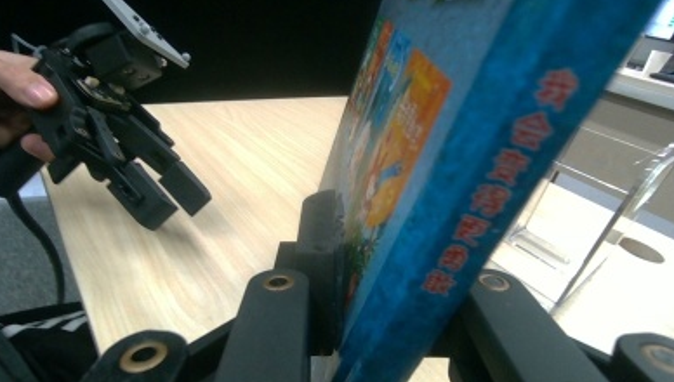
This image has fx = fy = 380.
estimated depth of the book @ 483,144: 2 inches.
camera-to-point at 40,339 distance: 11 inches.
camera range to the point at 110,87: 11 inches.
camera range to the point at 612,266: 15 inches.
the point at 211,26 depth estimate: 48 inches.
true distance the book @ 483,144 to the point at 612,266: 18 inches.
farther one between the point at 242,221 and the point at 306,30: The point at 306,30.
